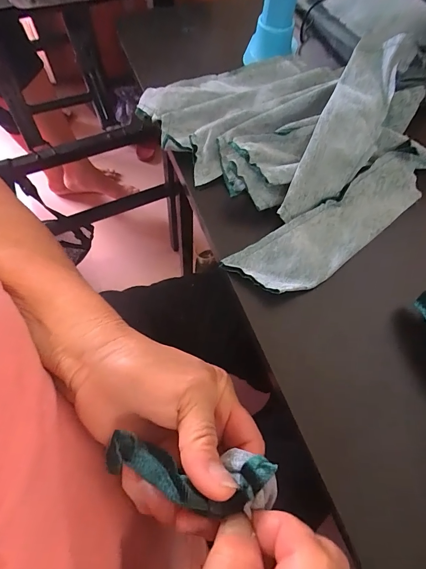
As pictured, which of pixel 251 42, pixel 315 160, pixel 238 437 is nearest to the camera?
pixel 238 437

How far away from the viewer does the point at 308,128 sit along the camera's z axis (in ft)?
0.895

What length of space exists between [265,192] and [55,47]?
1.273 meters

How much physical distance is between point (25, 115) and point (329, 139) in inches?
20.96

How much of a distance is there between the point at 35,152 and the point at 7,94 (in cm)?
9.3

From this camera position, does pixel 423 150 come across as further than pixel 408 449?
Yes

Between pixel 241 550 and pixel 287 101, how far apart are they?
32.9 cm

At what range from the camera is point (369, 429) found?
249 millimetres

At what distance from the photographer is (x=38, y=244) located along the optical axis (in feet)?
0.788

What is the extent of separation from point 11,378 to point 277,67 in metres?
0.364

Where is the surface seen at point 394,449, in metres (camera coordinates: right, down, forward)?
(0.131, 0.119, 0.243)

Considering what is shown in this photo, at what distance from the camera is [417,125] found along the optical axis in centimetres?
36.6

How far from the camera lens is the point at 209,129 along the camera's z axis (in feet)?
0.960

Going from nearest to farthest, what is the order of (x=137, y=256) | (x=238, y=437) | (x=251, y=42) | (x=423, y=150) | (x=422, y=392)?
1. (x=238, y=437)
2. (x=422, y=392)
3. (x=423, y=150)
4. (x=251, y=42)
5. (x=137, y=256)

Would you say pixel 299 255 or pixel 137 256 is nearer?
pixel 299 255

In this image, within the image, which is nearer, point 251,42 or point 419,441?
point 419,441

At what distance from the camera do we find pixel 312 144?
0.268 metres

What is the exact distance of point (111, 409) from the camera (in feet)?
0.640

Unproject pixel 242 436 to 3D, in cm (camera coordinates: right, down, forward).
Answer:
(1.8, 9.1, 20.1)

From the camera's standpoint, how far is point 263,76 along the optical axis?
1.127 ft

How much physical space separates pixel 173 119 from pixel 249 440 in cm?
27.0

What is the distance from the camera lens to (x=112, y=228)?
1.185 meters

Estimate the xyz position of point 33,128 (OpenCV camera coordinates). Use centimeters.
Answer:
(-31.1, -27.0, 58.2)
